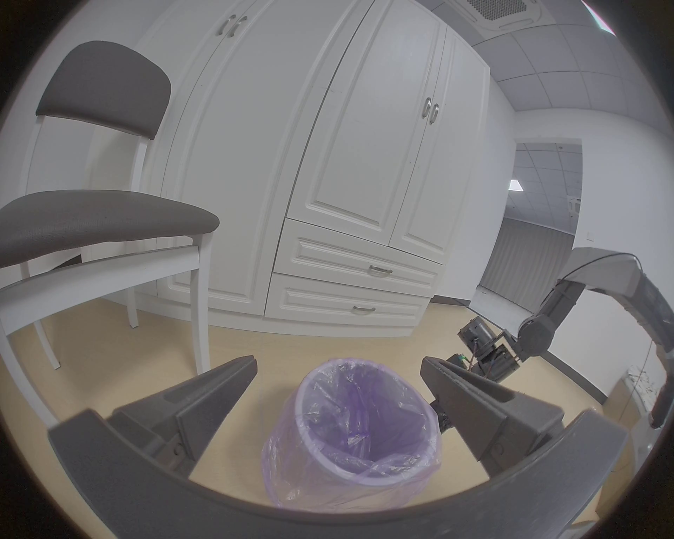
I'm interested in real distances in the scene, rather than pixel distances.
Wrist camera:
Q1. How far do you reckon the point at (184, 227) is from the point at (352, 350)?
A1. 725 mm

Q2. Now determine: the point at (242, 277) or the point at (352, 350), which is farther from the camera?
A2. the point at (352, 350)

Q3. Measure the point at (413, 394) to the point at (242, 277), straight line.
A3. 575 mm

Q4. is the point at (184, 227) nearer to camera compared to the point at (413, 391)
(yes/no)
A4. yes

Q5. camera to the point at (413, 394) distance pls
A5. 284 mm

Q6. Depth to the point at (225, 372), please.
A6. 68 mm

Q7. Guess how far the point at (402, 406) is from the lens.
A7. 281 mm

